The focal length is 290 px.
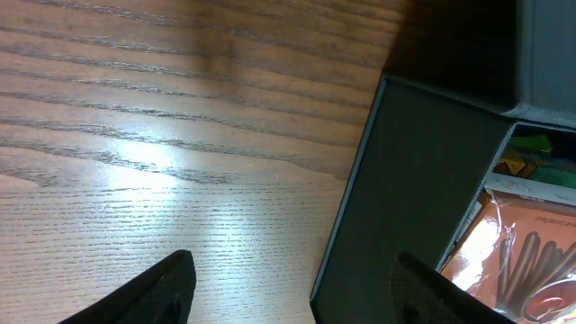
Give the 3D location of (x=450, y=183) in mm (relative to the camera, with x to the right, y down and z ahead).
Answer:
(64, 8, 116)

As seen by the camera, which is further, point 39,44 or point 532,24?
point 39,44

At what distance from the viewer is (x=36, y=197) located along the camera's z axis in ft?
0.49

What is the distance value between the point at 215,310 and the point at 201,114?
0.495 feet

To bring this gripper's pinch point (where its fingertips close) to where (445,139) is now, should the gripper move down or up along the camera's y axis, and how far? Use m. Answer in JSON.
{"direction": "up", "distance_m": 0.043}

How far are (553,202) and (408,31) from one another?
103 mm

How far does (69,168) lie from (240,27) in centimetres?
11.1

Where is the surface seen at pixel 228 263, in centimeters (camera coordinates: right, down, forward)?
(-4.2, 6.8, 19.8)

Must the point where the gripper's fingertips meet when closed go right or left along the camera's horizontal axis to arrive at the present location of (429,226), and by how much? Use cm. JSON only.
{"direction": "right", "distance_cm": 6.1}

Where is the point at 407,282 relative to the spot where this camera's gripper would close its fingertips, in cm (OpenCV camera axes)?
(3.5, 0.1, -1.1)

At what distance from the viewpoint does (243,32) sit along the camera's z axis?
0.14 meters

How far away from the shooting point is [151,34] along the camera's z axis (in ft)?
0.42

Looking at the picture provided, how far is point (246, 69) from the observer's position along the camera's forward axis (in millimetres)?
145

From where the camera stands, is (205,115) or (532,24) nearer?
(532,24)

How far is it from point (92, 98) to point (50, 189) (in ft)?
0.18

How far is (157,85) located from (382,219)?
132 millimetres

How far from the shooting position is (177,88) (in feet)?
0.47

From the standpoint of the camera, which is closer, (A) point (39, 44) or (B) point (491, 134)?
(B) point (491, 134)

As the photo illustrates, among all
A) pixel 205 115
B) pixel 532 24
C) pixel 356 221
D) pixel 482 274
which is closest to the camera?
pixel 532 24

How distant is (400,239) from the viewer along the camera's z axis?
141mm

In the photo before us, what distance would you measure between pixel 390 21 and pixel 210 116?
10.6 centimetres

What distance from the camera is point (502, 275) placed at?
0.380ft

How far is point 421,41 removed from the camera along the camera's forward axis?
0.16 meters

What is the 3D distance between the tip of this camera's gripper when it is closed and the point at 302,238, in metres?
0.11

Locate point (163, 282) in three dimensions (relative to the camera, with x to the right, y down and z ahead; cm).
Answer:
(-3.3, 3.2, 7.6)

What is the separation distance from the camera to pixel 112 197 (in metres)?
0.16

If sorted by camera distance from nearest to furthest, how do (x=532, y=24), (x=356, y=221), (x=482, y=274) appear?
1. (x=532, y=24)
2. (x=482, y=274)
3. (x=356, y=221)
